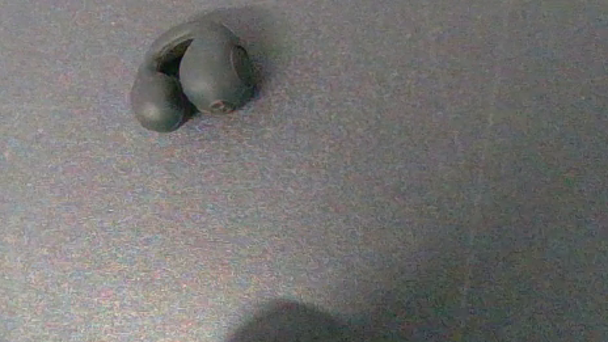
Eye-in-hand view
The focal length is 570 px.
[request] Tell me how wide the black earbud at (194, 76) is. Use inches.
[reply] 1.0 in
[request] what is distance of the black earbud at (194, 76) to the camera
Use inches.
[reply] 4.3 in
